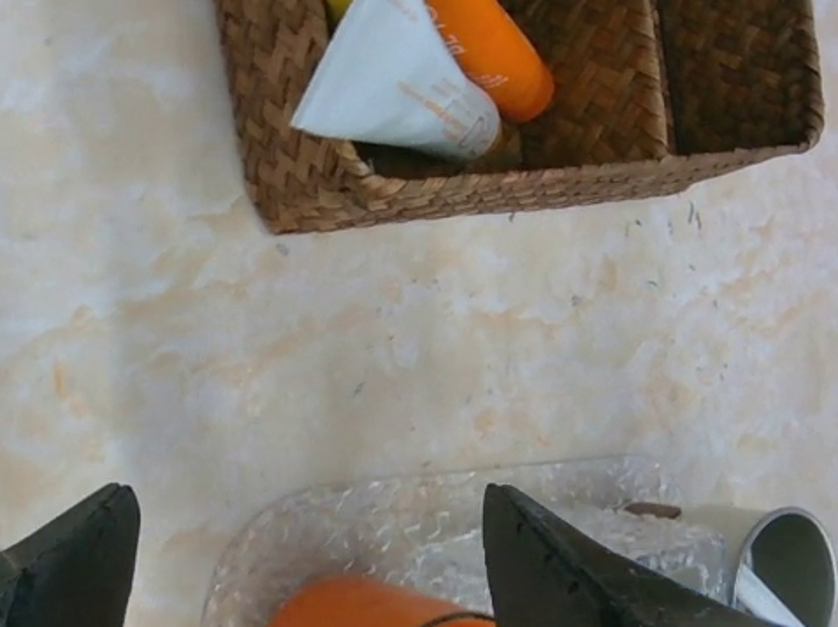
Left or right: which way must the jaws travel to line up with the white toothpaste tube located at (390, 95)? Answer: right
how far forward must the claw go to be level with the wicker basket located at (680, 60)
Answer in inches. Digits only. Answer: 12.8
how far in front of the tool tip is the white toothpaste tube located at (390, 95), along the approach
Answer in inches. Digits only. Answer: 5.4
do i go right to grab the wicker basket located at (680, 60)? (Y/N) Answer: Y
